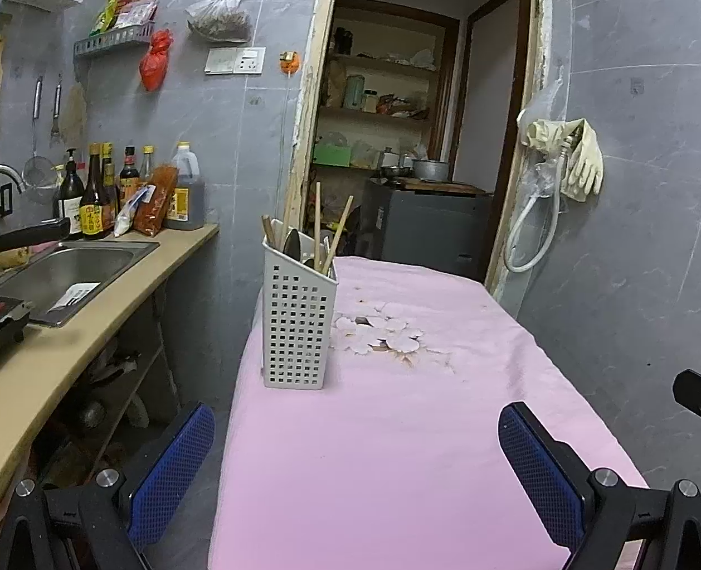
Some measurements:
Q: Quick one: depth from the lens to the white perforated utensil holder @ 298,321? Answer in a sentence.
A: The distance from the camera to the white perforated utensil holder @ 298,321 comes out to 34.6 cm.
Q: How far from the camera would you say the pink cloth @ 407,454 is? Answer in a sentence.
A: The pink cloth @ 407,454 has a depth from the camera of 30.7 cm.
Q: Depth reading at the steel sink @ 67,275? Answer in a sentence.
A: Relative to the camera, the steel sink @ 67,275 sits at a depth of 68.9 cm.
